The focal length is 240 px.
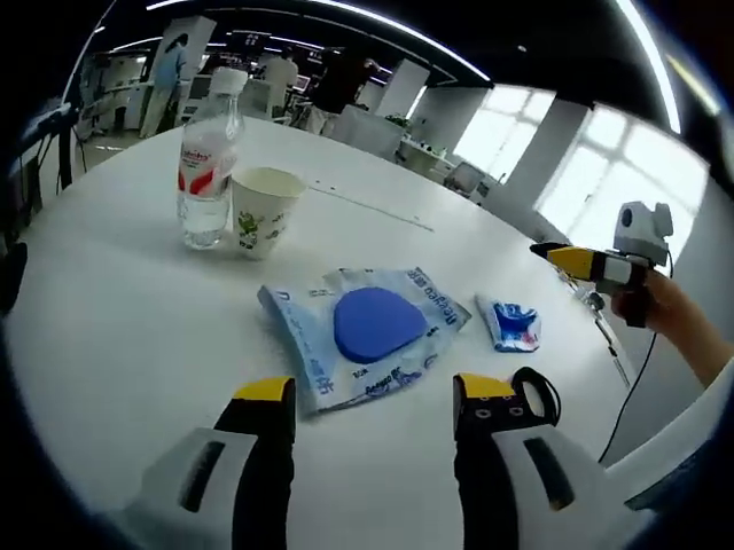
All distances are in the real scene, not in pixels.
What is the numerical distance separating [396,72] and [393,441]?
6308 mm

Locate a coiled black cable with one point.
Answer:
(537, 395)

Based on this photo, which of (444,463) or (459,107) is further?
(459,107)

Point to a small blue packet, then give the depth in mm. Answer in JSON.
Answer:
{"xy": [510, 324], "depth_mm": 331}

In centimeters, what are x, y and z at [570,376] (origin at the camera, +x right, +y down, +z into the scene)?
(38.7, 20.6, 32.8)

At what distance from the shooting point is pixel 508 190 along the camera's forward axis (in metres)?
2.740

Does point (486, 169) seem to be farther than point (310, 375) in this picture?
Yes

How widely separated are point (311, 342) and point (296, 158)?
0.504 meters

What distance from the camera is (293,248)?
274mm

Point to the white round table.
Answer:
(126, 321)

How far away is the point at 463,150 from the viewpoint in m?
3.901

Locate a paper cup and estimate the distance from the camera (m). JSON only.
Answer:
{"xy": [264, 212], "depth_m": 0.194}

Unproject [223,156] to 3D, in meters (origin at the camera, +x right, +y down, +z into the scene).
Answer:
(-0.127, -0.098, 0.157)

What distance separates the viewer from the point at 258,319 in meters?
0.185

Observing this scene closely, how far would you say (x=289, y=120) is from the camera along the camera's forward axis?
1884mm

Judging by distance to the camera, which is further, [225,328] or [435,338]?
[435,338]

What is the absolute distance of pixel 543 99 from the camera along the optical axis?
219.3 centimetres

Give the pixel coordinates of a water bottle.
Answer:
[208, 160]

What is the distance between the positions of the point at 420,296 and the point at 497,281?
28.8cm

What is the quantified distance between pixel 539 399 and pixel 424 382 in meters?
0.203

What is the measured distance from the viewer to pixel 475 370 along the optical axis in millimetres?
248

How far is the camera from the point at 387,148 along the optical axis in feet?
4.862
